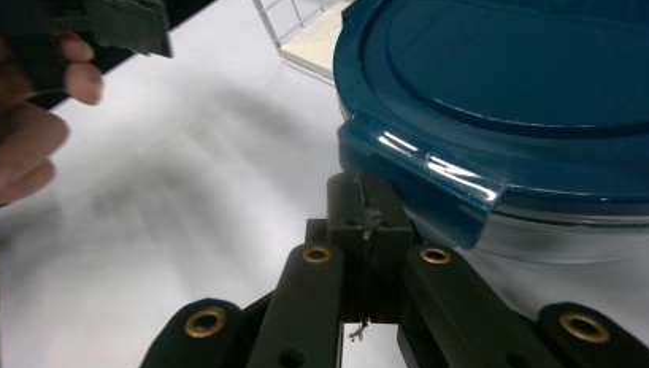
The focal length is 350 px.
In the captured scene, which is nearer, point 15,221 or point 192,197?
point 192,197

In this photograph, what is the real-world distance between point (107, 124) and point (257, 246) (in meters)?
0.241

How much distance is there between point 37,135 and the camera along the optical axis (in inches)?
7.06

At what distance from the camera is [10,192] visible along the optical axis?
17.7 cm

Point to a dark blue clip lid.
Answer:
(526, 83)

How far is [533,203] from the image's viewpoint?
0.078 metres

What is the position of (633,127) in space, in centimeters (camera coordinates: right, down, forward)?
(6.8, -1.2, 7.6)

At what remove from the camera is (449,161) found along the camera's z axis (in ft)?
0.279

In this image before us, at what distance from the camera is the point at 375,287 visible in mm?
82

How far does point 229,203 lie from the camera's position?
0.718 feet

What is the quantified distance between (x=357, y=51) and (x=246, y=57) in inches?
8.83

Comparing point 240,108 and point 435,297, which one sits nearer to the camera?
point 435,297

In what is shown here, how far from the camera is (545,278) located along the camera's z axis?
0.457 feet

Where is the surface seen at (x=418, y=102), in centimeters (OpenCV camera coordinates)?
(2.7, -2.4, 10.0)

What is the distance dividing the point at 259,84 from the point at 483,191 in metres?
0.245

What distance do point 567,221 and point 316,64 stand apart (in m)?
0.212

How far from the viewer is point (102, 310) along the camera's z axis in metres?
0.199

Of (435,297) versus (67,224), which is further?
(67,224)
